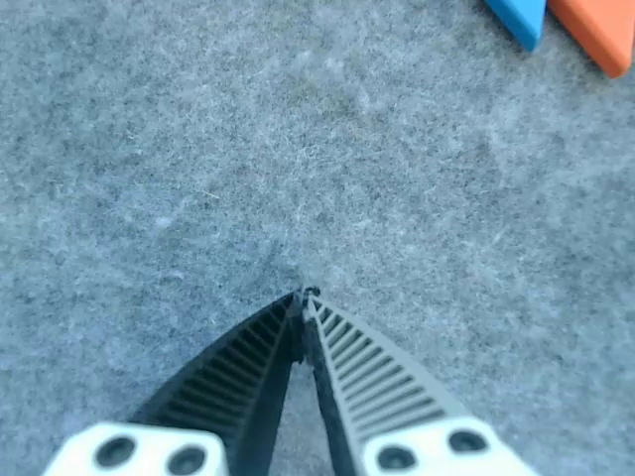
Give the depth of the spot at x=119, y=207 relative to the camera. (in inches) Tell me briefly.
Around 5.4 inches.
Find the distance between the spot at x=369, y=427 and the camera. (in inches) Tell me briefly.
3.0 inches from the camera.
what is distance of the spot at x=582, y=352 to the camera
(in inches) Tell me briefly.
Depth: 4.9 inches.
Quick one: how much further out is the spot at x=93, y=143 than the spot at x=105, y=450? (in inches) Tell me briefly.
It's 2.7 inches deeper.
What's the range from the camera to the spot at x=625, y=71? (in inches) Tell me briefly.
Around 4.9 inches.
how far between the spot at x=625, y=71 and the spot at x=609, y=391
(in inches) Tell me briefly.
~3.5 inches
